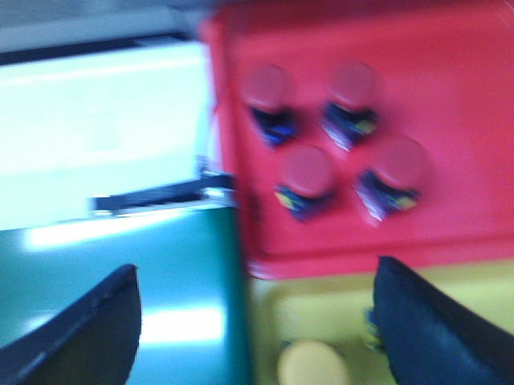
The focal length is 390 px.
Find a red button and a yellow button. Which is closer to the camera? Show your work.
Red button: at (307, 172), depth ≈ 27.3 cm
Yellow button: at (307, 362), depth ≈ 23.6 cm
Comparison: 23.6 < 27.3
Answer: yellow button
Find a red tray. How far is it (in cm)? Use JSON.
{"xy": [442, 55], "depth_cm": 38.1}
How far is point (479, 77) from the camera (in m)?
0.372
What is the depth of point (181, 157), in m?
0.369
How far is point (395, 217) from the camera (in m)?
0.333
